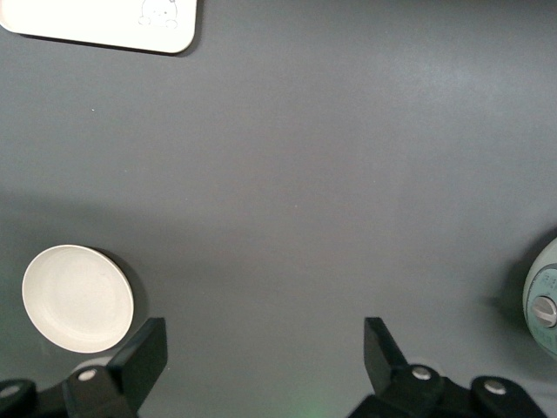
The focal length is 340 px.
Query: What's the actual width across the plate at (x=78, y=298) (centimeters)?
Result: Maybe 19.9 cm.
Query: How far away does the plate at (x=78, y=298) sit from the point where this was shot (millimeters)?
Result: The depth is 593 mm.
